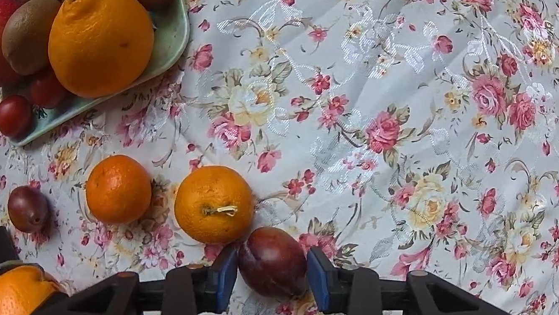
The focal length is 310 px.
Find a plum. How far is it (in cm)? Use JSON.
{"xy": [273, 261], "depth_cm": 14.4}
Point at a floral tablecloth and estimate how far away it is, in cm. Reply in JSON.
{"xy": [391, 70], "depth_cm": 16.9}
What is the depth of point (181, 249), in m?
0.182
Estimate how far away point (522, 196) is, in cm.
15.9
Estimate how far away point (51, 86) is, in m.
0.169
